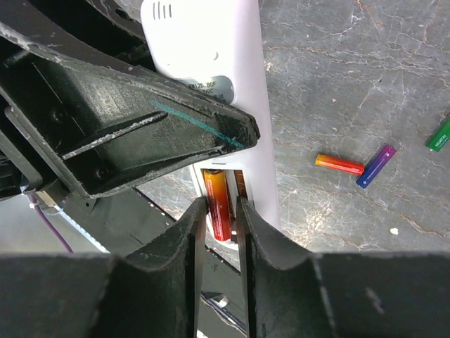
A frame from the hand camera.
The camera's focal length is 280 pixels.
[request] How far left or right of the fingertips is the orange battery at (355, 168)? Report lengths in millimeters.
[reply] right: 123 millimeters
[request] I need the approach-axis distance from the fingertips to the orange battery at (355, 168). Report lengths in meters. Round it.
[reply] 0.08 meters
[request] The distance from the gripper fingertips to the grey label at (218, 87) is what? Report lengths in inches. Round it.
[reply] 3 inches
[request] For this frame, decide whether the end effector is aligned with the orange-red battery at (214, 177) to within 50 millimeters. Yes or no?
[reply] yes
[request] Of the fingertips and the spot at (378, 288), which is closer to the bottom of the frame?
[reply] the spot at (378, 288)
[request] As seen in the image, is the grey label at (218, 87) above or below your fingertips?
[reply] above
